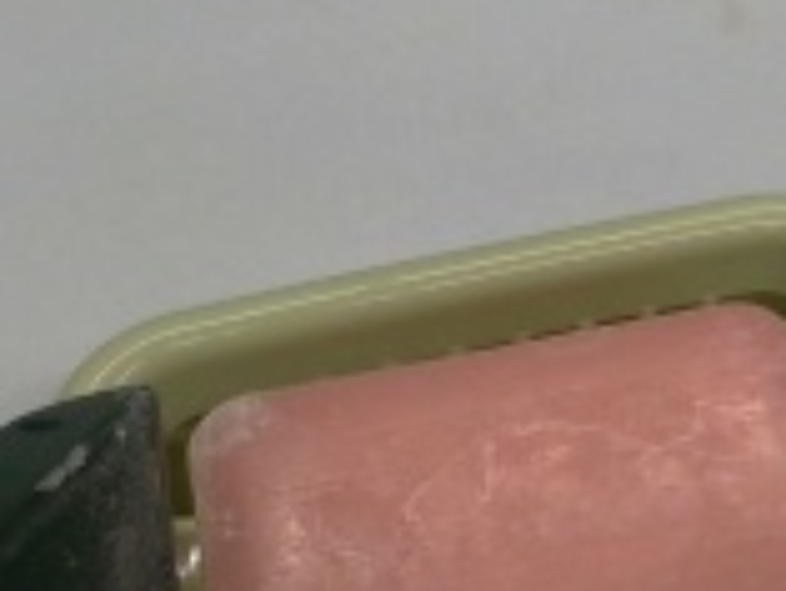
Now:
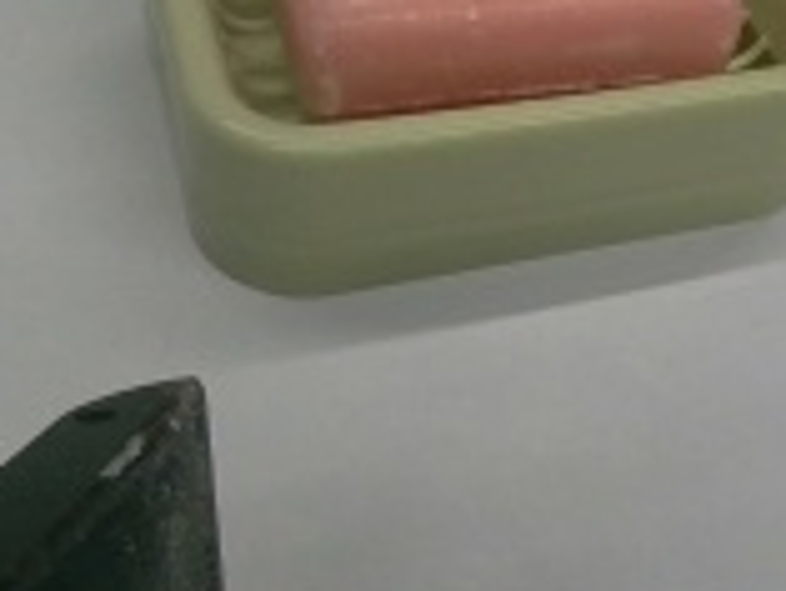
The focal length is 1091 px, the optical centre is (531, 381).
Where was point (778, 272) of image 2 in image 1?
out of view
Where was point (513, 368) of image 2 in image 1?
out of view
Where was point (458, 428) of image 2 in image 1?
out of view
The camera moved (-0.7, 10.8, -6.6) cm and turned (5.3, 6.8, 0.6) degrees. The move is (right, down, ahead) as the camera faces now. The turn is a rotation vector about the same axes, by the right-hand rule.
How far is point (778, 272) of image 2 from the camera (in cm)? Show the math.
In image 1: out of view, so can't triangulate
Depth by eye: about 21.0 cm
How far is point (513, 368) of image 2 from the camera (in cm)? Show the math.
In image 1: out of view, so can't triangulate
Depth by eye: about 18.9 cm
